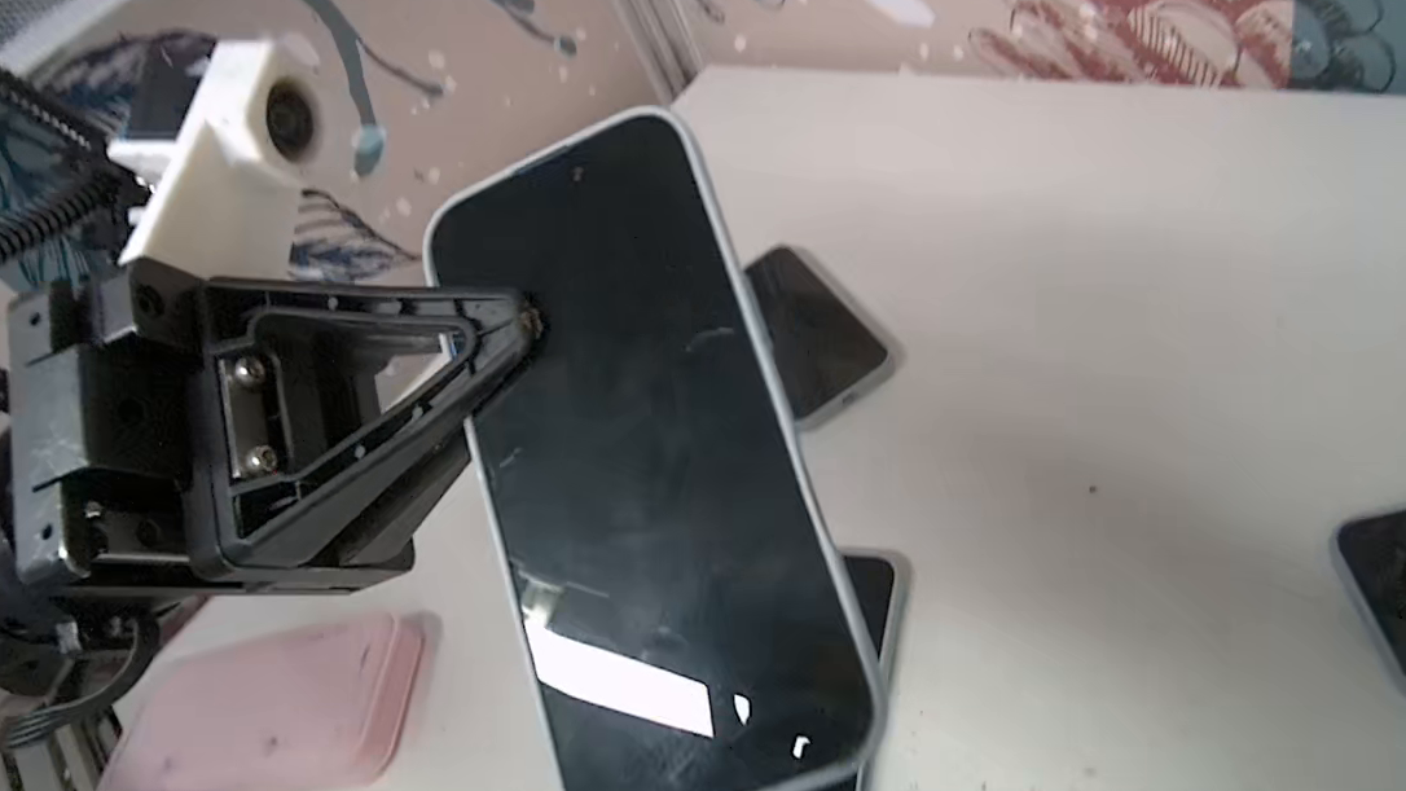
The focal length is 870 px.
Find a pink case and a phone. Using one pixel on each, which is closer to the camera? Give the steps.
Pink case: at (271, 715), depth ≈ 50.5 cm
Phone: at (694, 628), depth ≈ 18.8 cm
Depths: 18.8 < 50.5
Closer: phone
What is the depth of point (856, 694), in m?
0.177
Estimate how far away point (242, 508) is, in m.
0.196
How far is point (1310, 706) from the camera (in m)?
0.331
